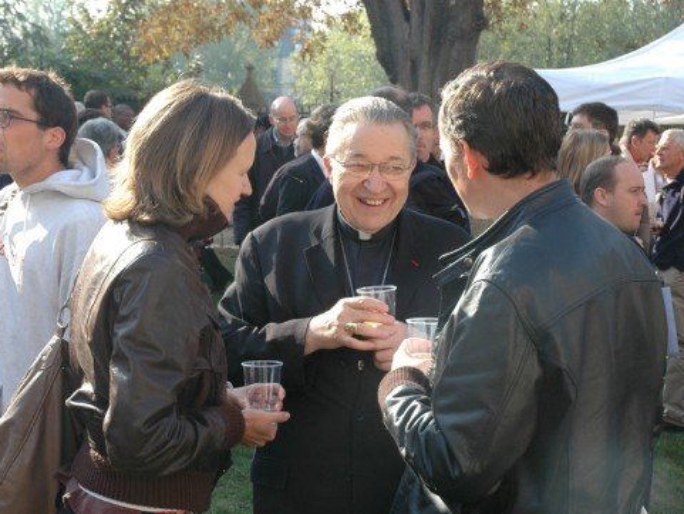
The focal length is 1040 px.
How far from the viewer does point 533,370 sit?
2.21 metres

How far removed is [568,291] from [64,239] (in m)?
1.82

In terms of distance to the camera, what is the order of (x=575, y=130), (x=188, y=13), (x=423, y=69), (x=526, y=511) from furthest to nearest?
1. (x=188, y=13)
2. (x=423, y=69)
3. (x=575, y=130)
4. (x=526, y=511)

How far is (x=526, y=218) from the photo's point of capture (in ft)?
7.82

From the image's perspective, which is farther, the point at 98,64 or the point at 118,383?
the point at 98,64

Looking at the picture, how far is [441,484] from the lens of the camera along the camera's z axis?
2.26 m

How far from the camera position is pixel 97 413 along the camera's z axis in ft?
8.70

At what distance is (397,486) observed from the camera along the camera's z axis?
3234 mm

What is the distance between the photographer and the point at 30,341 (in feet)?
11.2

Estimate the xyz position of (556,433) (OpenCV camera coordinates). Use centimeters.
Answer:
(47, 39, 227)

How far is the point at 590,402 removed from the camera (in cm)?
226

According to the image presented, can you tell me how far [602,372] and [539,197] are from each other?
43 cm

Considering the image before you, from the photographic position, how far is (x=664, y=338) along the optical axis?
245cm

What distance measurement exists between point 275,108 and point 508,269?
368 inches

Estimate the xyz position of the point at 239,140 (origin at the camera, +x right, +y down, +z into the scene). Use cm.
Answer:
(-27, -31, 278)

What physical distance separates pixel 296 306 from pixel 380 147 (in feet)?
1.91

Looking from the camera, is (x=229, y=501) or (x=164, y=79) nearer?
(x=229, y=501)

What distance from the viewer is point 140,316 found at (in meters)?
2.47

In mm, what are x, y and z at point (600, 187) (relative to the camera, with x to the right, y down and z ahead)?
(1302, -350, 5212)

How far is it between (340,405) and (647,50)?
9308 millimetres

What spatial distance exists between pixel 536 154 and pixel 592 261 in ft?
0.96

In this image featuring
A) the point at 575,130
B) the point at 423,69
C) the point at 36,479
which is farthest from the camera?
the point at 423,69
